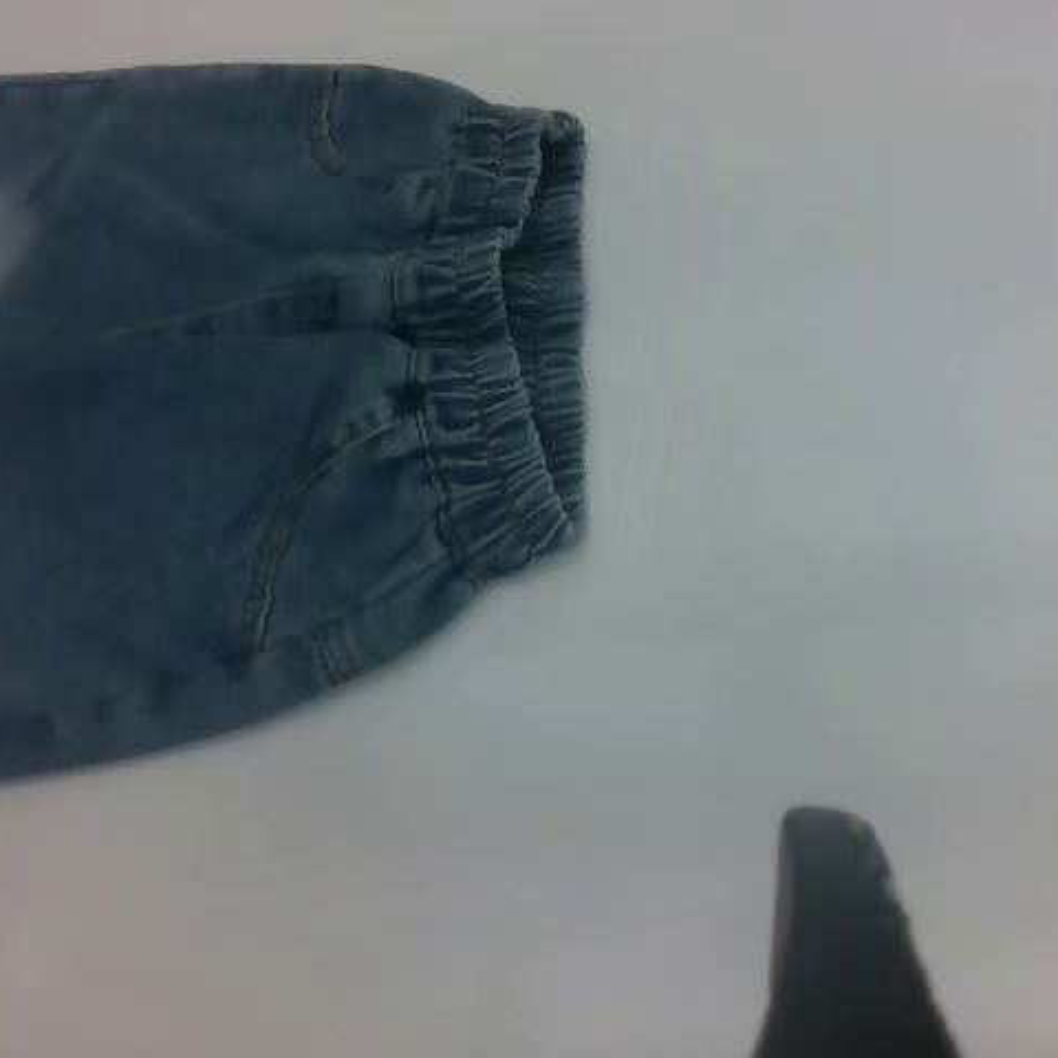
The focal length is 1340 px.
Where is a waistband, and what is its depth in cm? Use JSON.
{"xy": [497, 333], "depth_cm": 54.3}
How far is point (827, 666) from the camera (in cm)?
45.0
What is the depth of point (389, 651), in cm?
46.7
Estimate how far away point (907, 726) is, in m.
0.435
